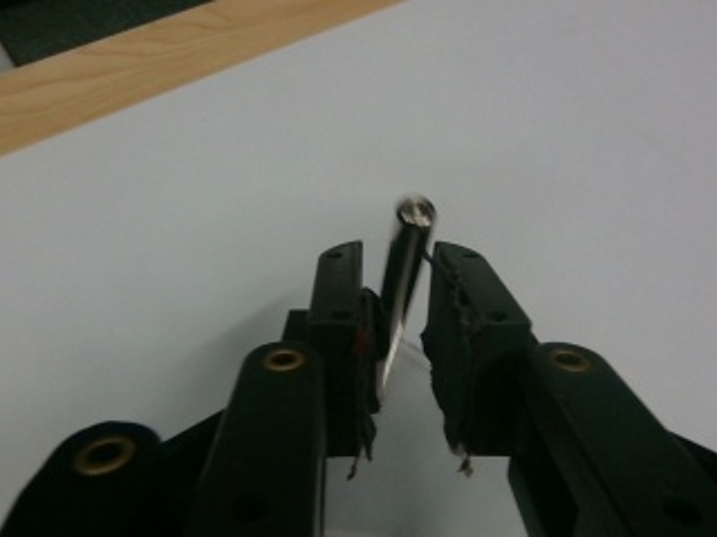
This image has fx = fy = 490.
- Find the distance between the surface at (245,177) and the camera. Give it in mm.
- About 169 mm.
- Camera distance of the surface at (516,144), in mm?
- I'd say 186 mm.
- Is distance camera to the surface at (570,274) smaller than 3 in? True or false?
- false
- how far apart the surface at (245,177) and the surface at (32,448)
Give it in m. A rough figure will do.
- roughly 0.10 m
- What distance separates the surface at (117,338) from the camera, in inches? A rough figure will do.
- Estimated at 5 in.
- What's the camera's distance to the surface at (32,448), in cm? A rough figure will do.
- About 12 cm.
